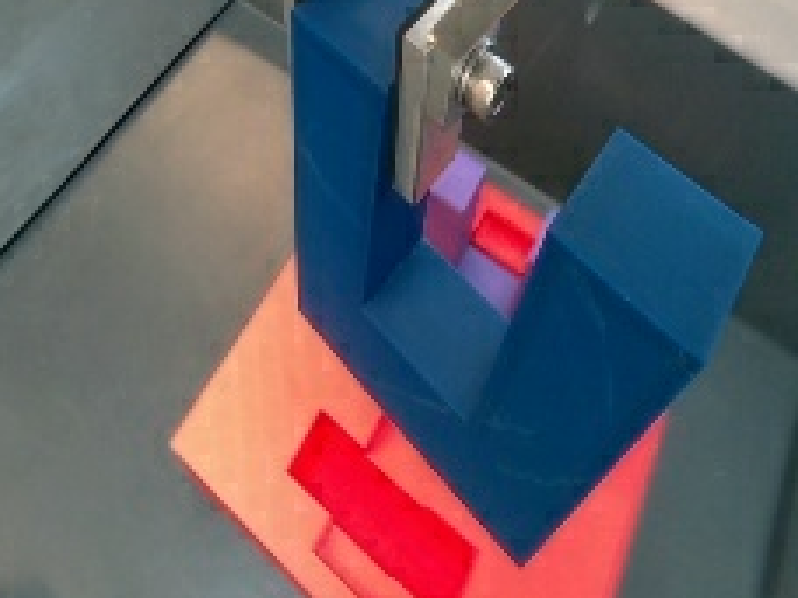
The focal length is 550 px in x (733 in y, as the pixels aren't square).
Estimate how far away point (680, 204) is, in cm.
10.5
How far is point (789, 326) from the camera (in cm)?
37.8
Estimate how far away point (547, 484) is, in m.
0.141
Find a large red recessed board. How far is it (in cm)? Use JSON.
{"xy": [281, 417], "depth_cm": 32.1}
